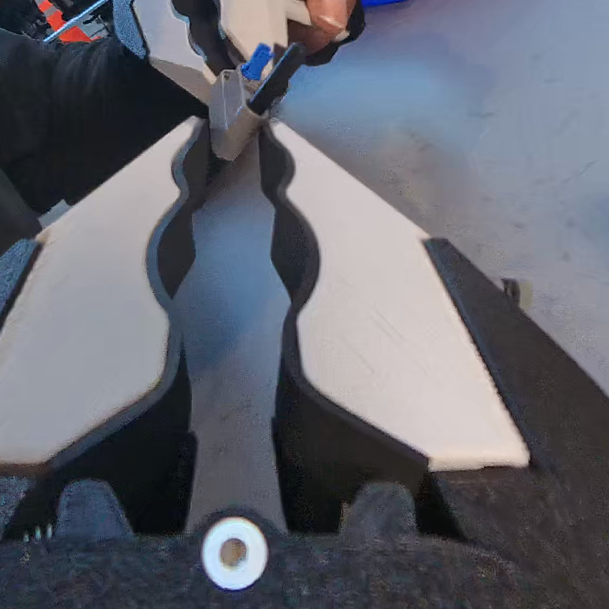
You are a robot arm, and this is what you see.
<question>camera to the spot at pixel (347,313) distance pls
Round it.</question>
<answer>8 centimetres</answer>
<question>Looking at this photo, is the spot at pixel (70,30) or the spot at pixel (334,477) farther from where the picture was taken?</question>
<answer>the spot at pixel (70,30)</answer>
<question>Work out how far the spot at pixel (325,111) is from the camera's viewpoint. Round it.</question>
<answer>35 centimetres</answer>
<question>Out of the spot at pixel (118,7) and the spot at pixel (23,70), which is closer in?</question>
<answer>the spot at pixel (118,7)</answer>
<question>Not the pixel distance, the real one: how far is the spot at pixel (118,7) from the spot at pixel (23,70)? Round it.</question>
<answer>21 centimetres</answer>
<question>Find the distance between the spot at pixel (204,129) and the camera. Round it.</question>
<answer>12 centimetres</answer>
